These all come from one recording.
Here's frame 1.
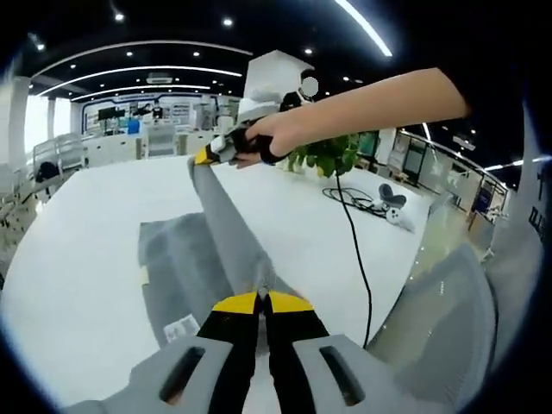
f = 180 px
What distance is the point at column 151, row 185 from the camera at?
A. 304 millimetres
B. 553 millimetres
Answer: B
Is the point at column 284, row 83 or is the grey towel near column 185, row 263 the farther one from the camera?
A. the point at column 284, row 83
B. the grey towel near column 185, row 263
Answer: A
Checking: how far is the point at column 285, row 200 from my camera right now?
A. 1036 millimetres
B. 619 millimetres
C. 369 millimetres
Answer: B
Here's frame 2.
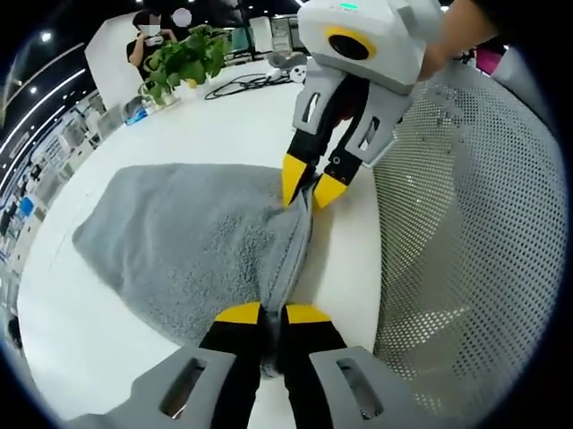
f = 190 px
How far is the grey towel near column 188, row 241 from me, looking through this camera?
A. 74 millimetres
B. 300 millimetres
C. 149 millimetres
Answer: C
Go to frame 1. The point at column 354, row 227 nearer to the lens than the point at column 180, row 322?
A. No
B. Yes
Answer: A
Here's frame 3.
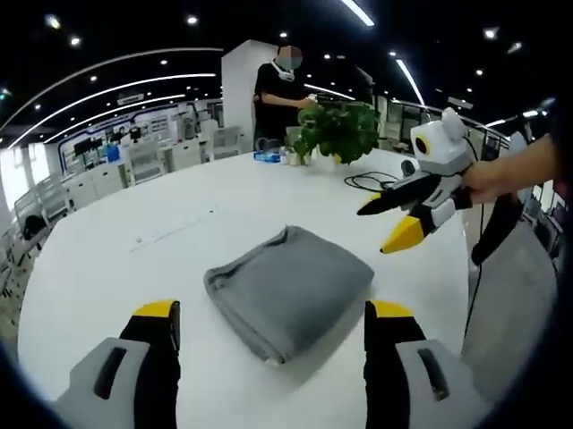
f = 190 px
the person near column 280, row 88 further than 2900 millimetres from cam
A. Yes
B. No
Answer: B
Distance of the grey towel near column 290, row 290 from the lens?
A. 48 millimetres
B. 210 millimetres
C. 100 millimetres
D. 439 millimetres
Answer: B
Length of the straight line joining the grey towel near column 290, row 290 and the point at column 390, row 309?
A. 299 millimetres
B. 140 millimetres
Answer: B
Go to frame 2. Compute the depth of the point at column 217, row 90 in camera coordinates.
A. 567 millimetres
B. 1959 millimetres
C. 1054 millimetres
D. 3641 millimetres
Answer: A
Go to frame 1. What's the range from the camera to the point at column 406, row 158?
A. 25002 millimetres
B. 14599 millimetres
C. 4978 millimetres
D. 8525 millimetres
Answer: C
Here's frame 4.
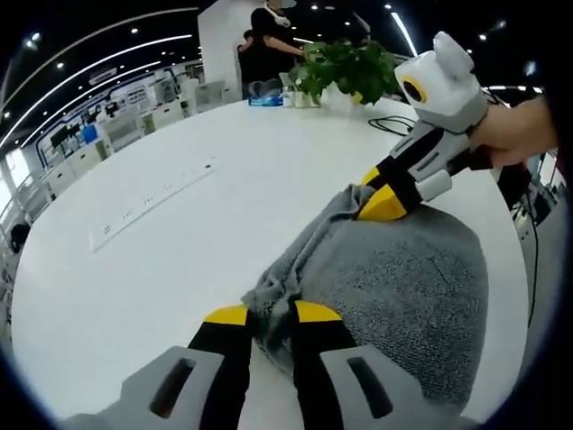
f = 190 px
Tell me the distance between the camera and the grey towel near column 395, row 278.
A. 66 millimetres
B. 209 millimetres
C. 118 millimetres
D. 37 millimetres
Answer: C
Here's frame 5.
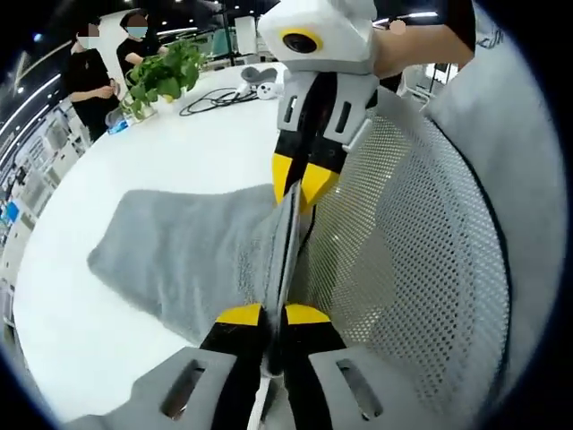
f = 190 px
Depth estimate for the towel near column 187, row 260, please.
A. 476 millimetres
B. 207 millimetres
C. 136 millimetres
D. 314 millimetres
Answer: B
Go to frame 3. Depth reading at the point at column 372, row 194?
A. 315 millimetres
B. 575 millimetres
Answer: B
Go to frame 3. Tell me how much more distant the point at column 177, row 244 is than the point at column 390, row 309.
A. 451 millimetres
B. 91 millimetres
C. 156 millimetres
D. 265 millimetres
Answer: D
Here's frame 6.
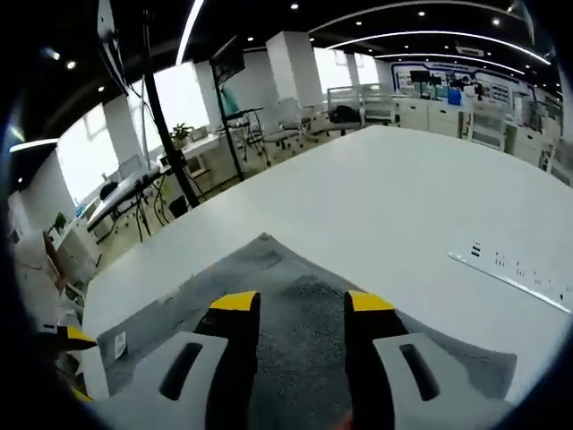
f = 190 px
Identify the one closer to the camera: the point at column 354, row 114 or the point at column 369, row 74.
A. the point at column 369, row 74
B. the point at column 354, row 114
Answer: B
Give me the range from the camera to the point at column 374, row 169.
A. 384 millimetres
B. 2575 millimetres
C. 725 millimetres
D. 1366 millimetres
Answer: A
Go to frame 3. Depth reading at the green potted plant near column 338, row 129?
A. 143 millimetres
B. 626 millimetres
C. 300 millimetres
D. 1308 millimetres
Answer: B
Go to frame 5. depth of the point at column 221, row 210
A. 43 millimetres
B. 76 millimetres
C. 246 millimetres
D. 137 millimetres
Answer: C
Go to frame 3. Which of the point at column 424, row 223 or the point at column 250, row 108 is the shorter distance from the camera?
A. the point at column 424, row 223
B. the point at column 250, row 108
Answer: A
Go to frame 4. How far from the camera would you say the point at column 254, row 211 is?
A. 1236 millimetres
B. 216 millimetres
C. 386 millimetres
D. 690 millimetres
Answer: B
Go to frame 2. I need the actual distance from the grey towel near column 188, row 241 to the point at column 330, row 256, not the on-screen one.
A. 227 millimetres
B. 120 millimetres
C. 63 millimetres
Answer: B
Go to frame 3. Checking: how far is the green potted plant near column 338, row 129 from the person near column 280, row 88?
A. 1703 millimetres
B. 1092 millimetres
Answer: B
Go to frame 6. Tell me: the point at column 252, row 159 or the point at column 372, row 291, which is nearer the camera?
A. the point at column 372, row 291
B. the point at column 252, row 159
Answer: A
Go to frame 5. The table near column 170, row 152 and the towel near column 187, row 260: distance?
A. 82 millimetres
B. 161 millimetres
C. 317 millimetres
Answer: C
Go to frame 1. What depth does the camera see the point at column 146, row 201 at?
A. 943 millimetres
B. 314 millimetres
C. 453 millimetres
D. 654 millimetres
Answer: C
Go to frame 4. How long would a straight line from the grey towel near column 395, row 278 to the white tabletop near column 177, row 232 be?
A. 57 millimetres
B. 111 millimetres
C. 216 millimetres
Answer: C
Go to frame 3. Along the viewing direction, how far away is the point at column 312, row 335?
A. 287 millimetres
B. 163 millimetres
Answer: B
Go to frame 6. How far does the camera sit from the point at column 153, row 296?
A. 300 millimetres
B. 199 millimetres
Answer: B
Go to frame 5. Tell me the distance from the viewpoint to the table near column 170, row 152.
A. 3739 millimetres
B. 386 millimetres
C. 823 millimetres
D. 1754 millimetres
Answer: B
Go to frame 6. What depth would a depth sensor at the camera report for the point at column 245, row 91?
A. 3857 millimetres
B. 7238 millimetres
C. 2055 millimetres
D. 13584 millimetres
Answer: A
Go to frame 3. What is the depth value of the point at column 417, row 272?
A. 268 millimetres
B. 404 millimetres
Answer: A
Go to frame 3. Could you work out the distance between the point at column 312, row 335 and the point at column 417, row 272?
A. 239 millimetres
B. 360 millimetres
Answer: A
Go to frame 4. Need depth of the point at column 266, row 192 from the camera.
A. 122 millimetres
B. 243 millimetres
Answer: B
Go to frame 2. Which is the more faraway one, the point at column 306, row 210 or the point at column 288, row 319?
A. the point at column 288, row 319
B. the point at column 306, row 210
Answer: B
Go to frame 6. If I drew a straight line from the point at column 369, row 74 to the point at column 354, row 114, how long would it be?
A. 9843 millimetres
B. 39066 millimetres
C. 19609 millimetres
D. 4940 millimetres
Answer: D
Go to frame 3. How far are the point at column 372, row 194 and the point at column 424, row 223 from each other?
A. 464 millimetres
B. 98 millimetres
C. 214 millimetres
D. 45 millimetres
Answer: A
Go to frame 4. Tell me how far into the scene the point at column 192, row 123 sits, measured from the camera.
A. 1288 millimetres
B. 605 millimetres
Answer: B
